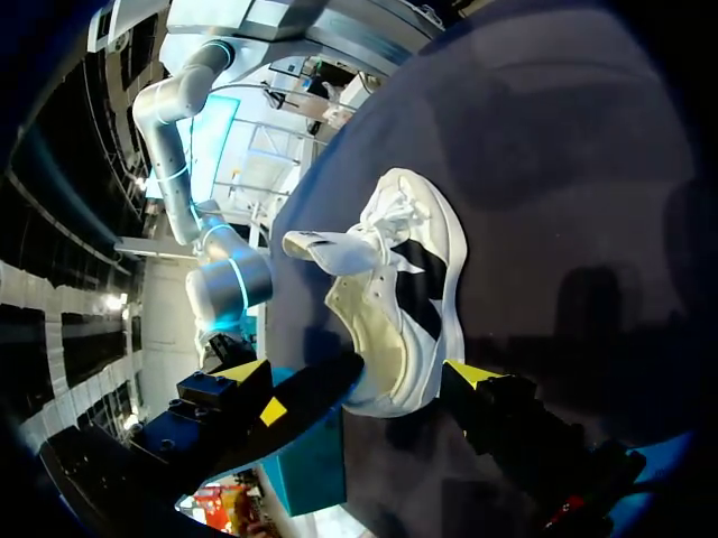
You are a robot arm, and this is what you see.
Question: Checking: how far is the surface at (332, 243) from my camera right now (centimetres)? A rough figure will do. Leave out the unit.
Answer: 19

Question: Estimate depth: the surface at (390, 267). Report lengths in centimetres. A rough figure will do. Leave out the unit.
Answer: 21

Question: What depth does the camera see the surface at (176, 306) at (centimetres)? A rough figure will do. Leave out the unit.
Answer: 541

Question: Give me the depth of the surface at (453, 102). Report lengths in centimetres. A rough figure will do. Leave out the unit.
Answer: 25

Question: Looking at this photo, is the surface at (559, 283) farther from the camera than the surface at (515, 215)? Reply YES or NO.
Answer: NO

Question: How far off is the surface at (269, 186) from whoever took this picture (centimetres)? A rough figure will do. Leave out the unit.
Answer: 408

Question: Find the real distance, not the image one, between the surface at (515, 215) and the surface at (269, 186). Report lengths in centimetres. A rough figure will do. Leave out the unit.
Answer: 459

